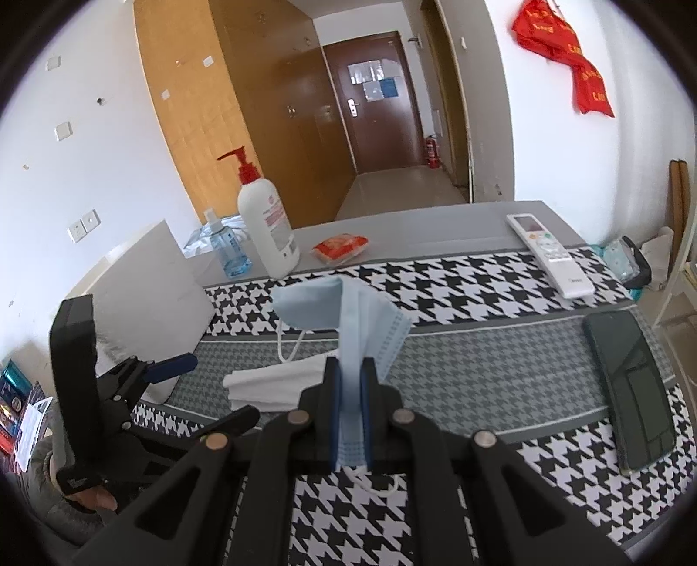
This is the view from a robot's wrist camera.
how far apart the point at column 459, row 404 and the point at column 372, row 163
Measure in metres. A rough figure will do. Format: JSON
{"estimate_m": 3.81}
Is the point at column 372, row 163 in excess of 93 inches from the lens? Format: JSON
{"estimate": true}
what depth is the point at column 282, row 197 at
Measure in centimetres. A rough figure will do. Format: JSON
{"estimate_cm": 149}
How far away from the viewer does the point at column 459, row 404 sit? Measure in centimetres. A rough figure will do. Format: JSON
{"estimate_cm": 18}
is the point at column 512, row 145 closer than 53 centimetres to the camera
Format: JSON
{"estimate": false}
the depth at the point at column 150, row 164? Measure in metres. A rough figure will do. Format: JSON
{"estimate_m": 1.08}
